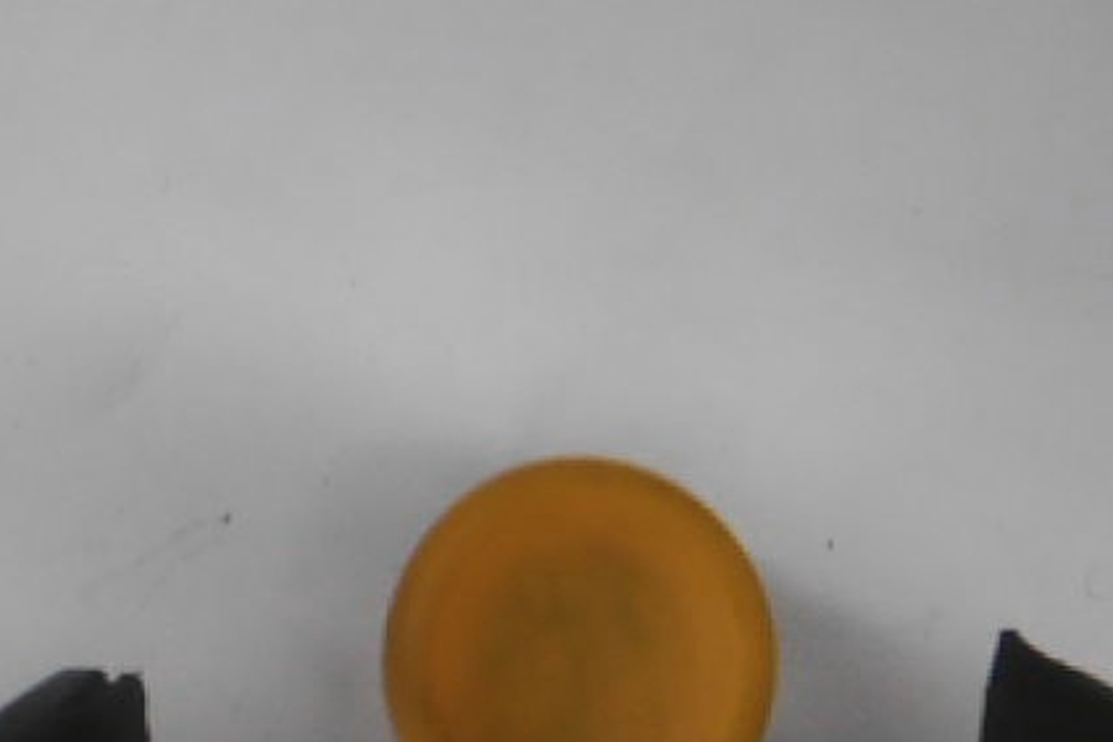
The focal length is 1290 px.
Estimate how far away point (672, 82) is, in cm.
20.8
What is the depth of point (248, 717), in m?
0.195
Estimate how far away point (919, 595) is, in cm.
20.1
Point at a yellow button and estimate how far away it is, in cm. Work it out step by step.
Location: (580, 643)
Endpoints: (385, 660), (774, 660)
Apparent span = 774 - 385 = 389 px
Real span ≈ 3.8 cm
Distance = focal length · real span / apparent span = 1290 · 3.8 / 389 = 12.6 cm
